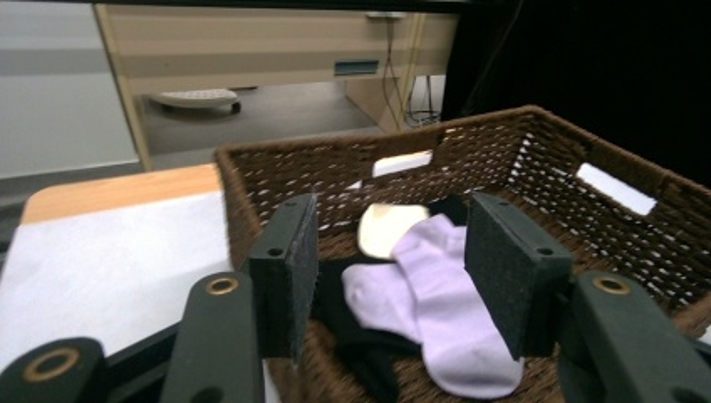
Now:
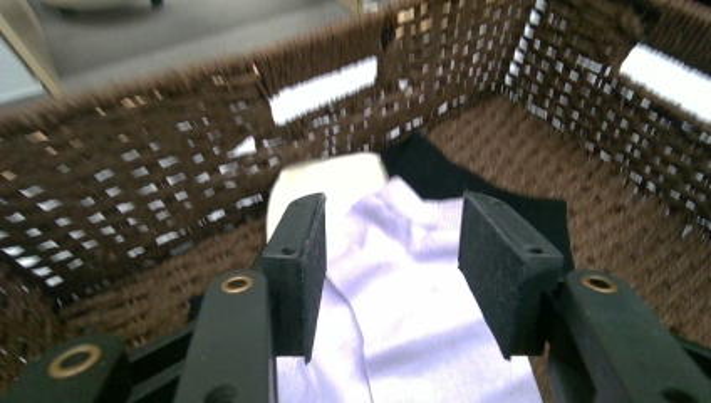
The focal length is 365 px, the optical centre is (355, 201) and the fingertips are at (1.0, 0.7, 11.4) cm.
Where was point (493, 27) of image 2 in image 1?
[501, 146]
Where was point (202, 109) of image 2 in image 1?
[344, 159]
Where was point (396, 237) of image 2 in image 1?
[437, 244]
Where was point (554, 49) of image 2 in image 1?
[539, 162]
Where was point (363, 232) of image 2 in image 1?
[417, 242]
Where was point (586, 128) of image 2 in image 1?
[561, 213]
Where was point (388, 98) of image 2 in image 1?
[435, 175]
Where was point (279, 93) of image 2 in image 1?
[380, 159]
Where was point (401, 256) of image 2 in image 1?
[440, 254]
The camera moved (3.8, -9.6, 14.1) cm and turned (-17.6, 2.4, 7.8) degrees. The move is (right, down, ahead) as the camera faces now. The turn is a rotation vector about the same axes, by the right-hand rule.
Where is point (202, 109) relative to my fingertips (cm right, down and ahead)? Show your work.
Same point in image 1: (344, 159)
Lens distortion: small
With the camera's turn undone = (344, 159) rotated by (17.6, -2.4, -7.8) degrees = (313, 41)
Parallax in x = 313 - 202 = 111 px
Pixels from centre = 313 - 355 = -42 px
Depth = (focal length * move right - pixels from centre * move ahead) / parallax = (365 * 3.8 - (-42) * 14.1) / 111 = (1387 - (-592.2)) / 111 = 1979.2 / 111 = 17.8 cm
Right of the camera = (x - centre x) * depth / focal length = (202 - 355) * 17.8 / 365 = -7.5 cm
Down from the camera = (y - centre y) * depth / focal length = (109 - 201) * 17.8 / 365 = -4.5 cm
From the fingertips = (right, down, depth) - fingertips = (-7.5, -4.5, 17.8) - (1.0, 0.7, 11.4) = (-8.5, -5.2, 6.4) cm
If I closed now, would that point be between the fingertips? no
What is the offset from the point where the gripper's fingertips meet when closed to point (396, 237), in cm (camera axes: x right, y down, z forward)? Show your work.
Same point in image 1: (437, 244)
Lens distortion: small
With the camera's turn undone = (437, 244) rotated by (17.6, -2.4, -7.8) degrees = (420, 121)
Parallax in y = 121 - 237 = -116 px
Pixels from centre = 121 - 201 = -80 px
Depth = (focal length * move down - pixels from centre * move ahead) / parallax = (365 * (-9.6) - (-80) * 14.1) / (-116) = (-3504 - (-1128)) / (-116) = -2376 / (-116) = 20.5 cm
Right of the camera = (x - centre x) * depth / focal length = (396 - 355) * 20.5 / 365 = 2.3 cm
Down from the camera = (y - centre y) * depth / focal length = (237 - 201) * 20.5 / 365 = 2.0 cm
From the fingertips = (right, down, depth) - fingertips = (2.3, 2.0, 20.5) - (1.0, 0.7, 11.4) = (1.3, 1.3, 9.1) cm
If I closed now, would that point be between the fingertips? no
